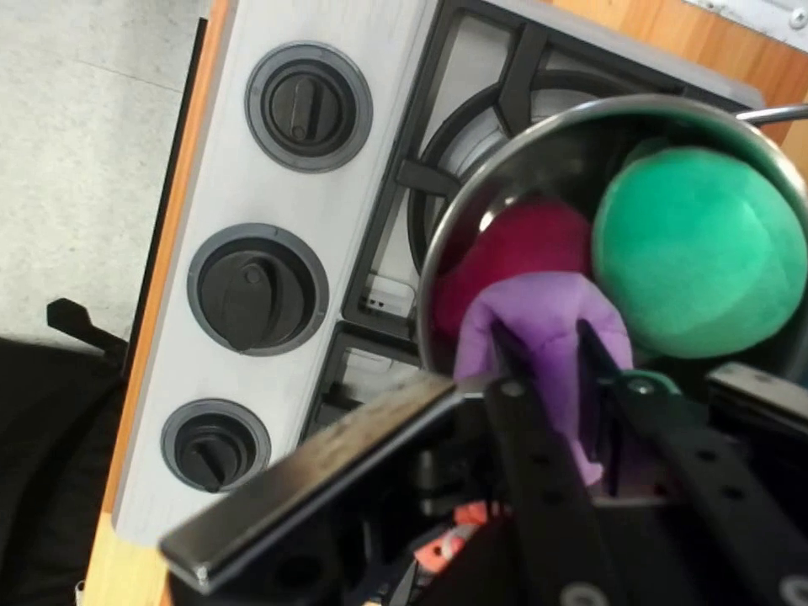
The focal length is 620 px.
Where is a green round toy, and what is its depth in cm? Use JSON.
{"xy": [700, 245], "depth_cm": 15.9}
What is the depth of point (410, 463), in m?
0.113
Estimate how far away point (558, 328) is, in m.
0.154
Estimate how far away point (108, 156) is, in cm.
72.2
